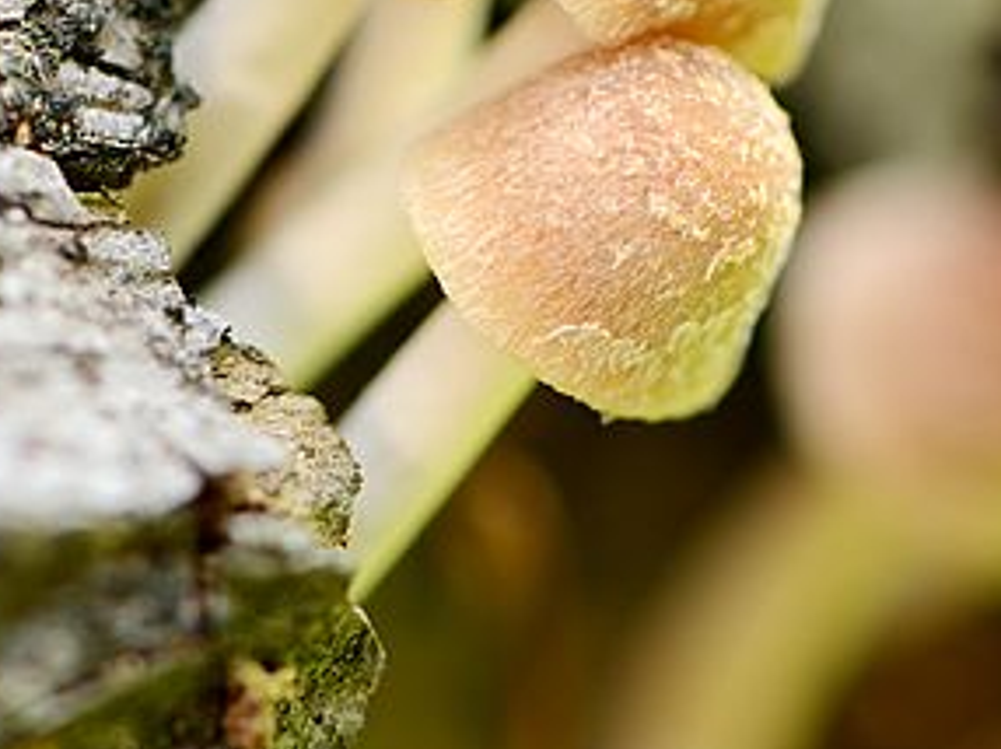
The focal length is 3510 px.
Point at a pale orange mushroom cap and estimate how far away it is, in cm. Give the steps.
Pixel: (614, 222)
Opposite edges: (425, 243), (796, 204)
Size in the image = √((796 - 425)² + (243 - 204)²) = 373 px
Real size ≈ 1.0 cm
Distance = focal length · real size / size in the image = 3510 · 1.0 / 373 = 9.4 cm
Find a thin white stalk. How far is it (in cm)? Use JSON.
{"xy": [771, 677], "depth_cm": 14.5}
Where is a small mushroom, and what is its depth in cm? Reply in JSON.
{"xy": [838, 526], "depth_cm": 14.1}
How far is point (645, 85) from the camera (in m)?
0.10
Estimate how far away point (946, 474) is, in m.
0.13
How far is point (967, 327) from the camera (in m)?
0.13
